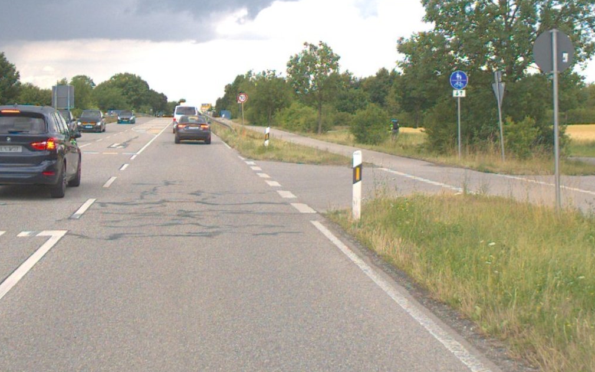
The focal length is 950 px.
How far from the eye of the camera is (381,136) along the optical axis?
50.6 metres

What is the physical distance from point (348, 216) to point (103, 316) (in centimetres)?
733

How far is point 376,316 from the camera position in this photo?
7.60 metres

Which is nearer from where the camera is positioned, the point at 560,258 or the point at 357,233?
the point at 560,258

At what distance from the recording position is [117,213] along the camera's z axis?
1479cm

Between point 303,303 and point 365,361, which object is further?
point 303,303

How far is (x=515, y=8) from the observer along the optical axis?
1324 inches

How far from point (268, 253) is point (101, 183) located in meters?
10.5

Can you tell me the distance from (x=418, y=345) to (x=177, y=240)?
547 cm

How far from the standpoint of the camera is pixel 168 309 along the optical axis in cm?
768

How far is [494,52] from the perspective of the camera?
33.5 m

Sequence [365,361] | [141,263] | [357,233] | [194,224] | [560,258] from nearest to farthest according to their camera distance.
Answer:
[365,361], [560,258], [141,263], [357,233], [194,224]

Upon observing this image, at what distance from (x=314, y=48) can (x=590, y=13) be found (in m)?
36.5

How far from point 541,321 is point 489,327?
1.28 feet

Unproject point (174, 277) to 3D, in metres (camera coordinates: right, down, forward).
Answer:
(-1.18, 0.84, 9.14)

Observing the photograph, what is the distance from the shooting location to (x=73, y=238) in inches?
461

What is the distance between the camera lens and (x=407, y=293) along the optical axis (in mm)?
8666

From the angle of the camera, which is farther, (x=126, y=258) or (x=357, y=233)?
(x=357, y=233)

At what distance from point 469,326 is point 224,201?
33.3 ft

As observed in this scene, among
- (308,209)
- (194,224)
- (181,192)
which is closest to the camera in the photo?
(194,224)

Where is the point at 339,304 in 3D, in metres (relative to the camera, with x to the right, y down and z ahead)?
(0.35, 0.95, 8.15)

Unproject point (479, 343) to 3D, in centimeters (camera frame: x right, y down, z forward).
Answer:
(125, 104, 682)

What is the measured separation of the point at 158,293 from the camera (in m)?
8.40
